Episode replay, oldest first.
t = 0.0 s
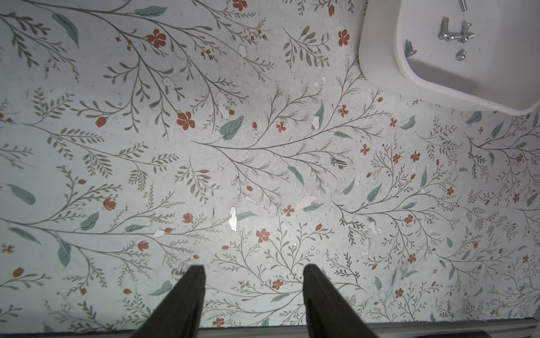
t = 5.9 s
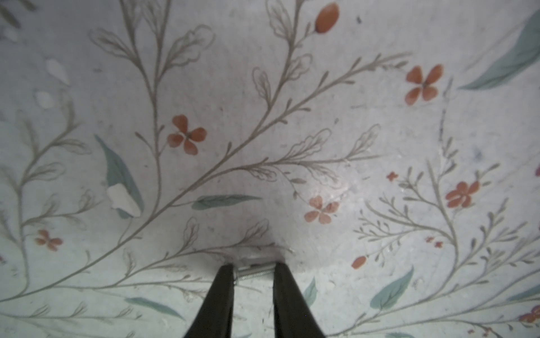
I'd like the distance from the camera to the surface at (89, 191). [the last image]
8.2 cm.
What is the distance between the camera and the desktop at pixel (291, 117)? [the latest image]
6.9 cm.
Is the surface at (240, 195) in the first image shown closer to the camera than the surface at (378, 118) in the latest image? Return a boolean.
False
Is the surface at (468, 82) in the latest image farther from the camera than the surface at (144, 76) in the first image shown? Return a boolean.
False
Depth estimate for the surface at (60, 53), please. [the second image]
6.3 cm.
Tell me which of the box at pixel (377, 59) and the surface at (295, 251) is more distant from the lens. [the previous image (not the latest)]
The surface at (295, 251).
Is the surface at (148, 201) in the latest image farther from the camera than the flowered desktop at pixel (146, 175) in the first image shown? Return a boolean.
False
